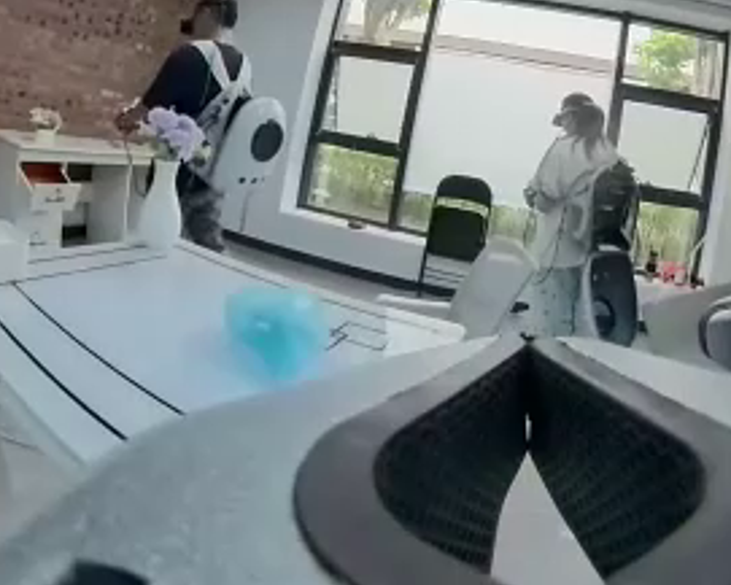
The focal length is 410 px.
Of the spot at pixel (x=246, y=117) and the spot at pixel (x=500, y=12), which lies nearer to the camera? -> spot at pixel (x=246, y=117)
The spot at pixel (x=640, y=52) or the spot at pixel (x=292, y=133): which one is farther away from the camera? -> spot at pixel (x=292, y=133)
Need the farther of the spot at pixel (x=322, y=252) and the spot at pixel (x=673, y=184) from the camera. -> spot at pixel (x=322, y=252)
Less than 2 m between the lens and the spot at pixel (x=441, y=25)? Reply YES or NO. -> NO.
How far do you reckon the spot at pixel (x=246, y=117) is from the spot at pixel (x=292, y=133)? I need it in m. -> 2.08
